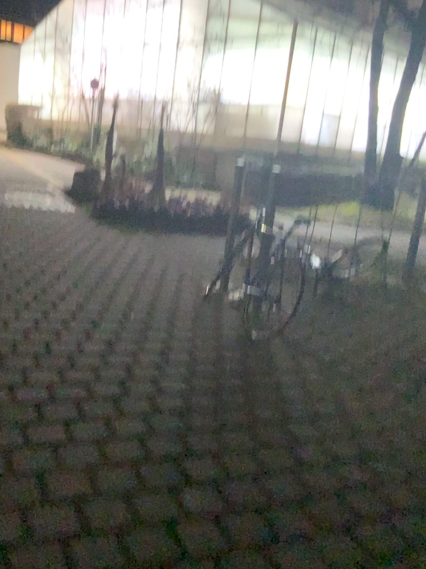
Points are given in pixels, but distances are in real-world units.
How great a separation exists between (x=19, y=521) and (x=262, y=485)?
1.03 m

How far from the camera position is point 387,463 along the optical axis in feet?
9.73

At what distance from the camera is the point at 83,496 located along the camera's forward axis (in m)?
2.30

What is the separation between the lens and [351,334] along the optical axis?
4935 mm

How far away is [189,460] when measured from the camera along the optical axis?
2.68 meters

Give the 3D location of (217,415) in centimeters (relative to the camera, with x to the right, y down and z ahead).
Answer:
(2, 70, 316)

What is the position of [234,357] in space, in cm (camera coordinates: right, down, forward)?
(14, 50, 405)

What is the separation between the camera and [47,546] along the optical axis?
200 cm

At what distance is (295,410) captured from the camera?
3375 mm

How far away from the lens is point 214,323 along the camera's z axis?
4718 mm

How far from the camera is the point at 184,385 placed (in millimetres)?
3470

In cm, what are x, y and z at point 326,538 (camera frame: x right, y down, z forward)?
(44, 99, 232)

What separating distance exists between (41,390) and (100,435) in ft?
1.71

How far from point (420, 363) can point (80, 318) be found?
254cm

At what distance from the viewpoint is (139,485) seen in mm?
2432
